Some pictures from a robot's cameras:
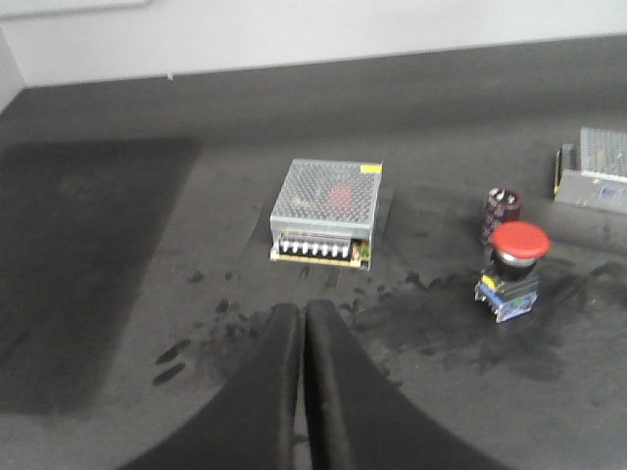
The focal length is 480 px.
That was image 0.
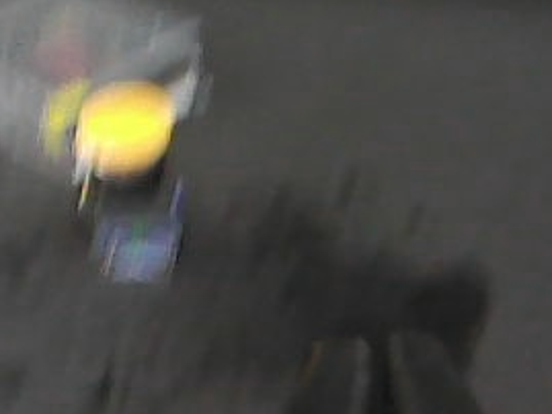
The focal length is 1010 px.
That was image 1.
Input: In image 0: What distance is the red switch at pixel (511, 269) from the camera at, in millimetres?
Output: 366 mm, roughly.
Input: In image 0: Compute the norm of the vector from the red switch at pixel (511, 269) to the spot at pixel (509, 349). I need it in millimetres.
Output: Close to 62 mm.
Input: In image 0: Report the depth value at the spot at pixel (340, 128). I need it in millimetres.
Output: It's roughly 666 mm from the lens.
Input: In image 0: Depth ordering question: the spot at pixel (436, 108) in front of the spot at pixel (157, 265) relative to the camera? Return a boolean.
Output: False
